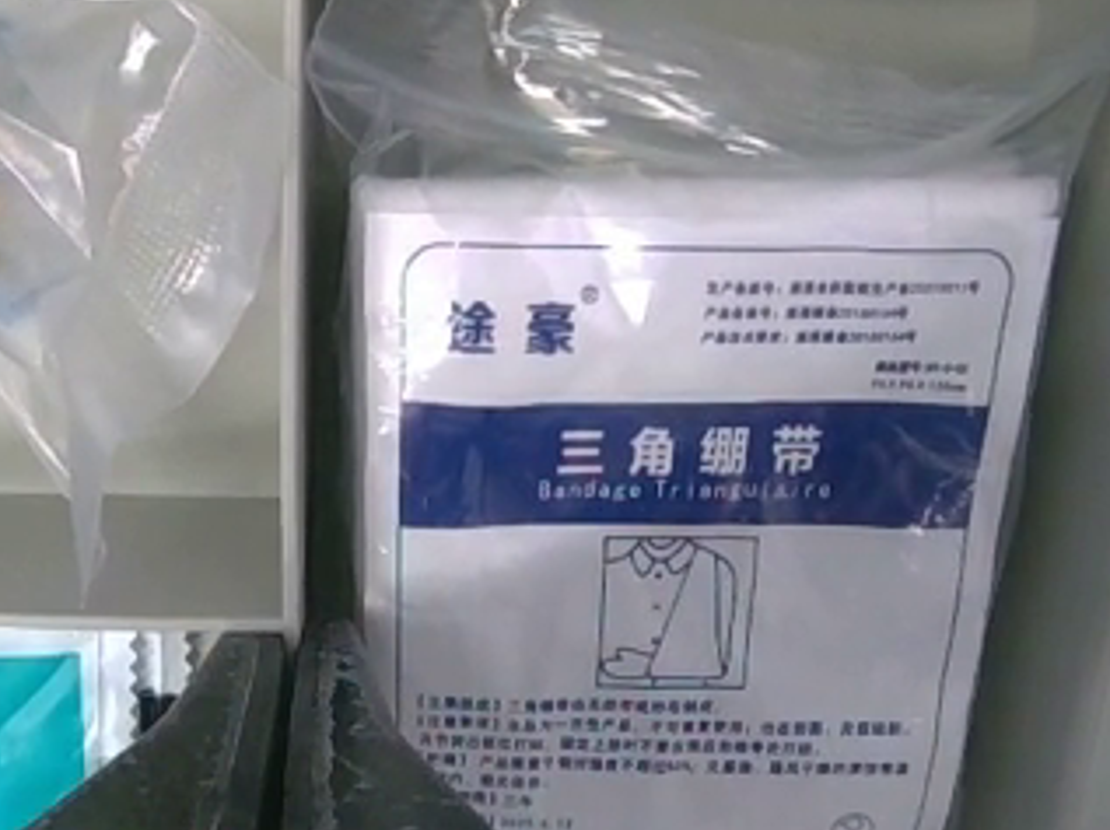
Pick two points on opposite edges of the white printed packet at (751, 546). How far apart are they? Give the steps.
True span: about 6.6 cm
Opposite edges: (362, 546), (996, 546)
Span in the image = 996 - 362 = 634 px
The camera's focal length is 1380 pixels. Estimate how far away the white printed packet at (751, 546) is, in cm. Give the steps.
Distance from the camera = focal length * true span / span in the image = 1380 * 6.6 / 634 = 14.4 cm
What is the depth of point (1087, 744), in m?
0.147
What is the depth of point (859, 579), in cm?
14.4
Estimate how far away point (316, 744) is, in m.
0.103
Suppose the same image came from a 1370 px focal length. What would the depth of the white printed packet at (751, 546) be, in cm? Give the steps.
Distance from the camera = focal length * true span / span in the image = 1370 * 6.6 / 634 = 14.3 cm
